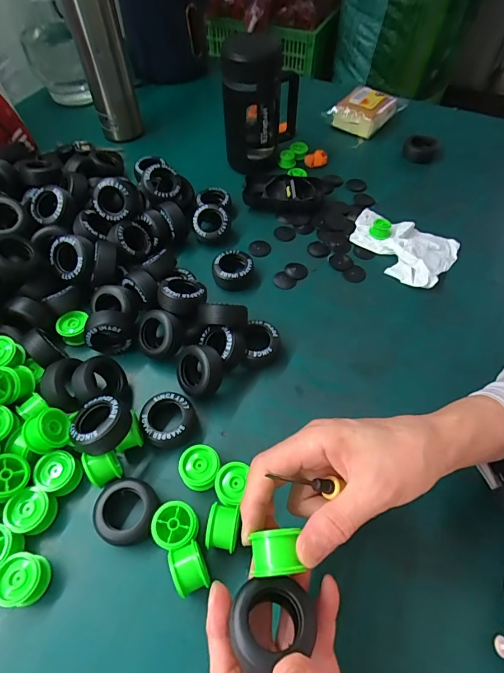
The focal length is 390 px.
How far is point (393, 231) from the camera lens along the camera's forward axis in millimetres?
508

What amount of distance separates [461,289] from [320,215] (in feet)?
0.645

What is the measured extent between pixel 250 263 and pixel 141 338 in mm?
153

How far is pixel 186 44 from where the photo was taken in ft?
2.223

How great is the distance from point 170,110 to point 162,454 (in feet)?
2.013

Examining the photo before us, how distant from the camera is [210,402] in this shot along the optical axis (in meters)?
0.387

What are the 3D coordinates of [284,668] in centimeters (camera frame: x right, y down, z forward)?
(1.6, 16.1, 19.1)

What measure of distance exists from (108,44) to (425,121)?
490mm

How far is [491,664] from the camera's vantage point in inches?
10.90

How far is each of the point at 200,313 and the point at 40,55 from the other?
59.8 centimetres

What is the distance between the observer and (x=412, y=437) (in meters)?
0.245

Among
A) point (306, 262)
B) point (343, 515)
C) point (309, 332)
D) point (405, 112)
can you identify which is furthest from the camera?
point (405, 112)

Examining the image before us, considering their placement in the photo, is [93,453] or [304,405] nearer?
[93,453]

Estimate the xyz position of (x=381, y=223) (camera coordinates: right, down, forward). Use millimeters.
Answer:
(164, -143, 499)

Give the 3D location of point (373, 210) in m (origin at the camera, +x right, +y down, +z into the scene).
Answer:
(0.162, -0.168, 0.523)

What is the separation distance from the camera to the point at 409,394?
0.387 meters

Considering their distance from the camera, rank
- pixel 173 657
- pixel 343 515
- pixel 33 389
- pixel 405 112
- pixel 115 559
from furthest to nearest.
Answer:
1. pixel 405 112
2. pixel 33 389
3. pixel 115 559
4. pixel 173 657
5. pixel 343 515

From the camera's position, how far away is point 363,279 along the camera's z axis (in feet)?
1.553

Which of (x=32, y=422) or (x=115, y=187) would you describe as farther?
(x=115, y=187)

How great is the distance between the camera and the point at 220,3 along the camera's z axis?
1340 millimetres

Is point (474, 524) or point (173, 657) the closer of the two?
point (173, 657)

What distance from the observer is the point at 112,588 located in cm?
30.1

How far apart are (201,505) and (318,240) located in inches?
13.53
